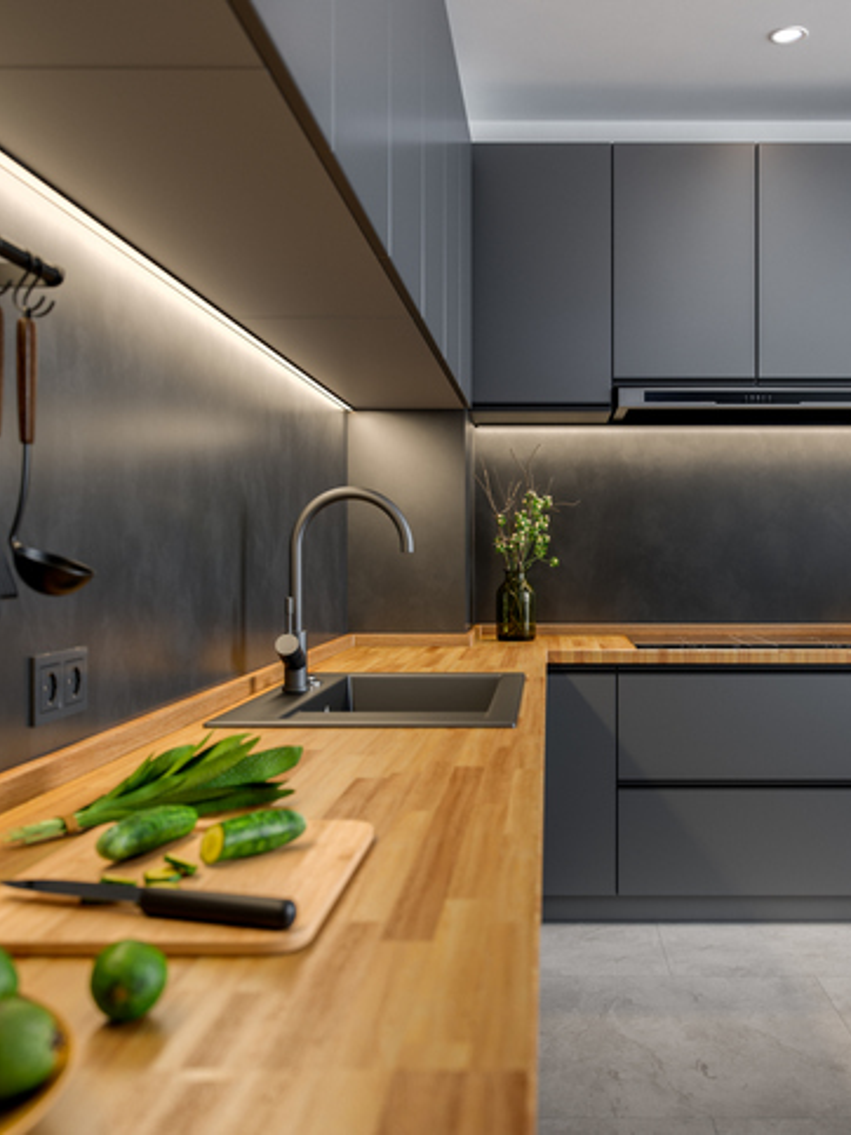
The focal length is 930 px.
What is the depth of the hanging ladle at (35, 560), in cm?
118.6
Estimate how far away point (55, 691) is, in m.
1.326
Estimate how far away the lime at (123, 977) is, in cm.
60.6
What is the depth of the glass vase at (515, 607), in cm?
321.1
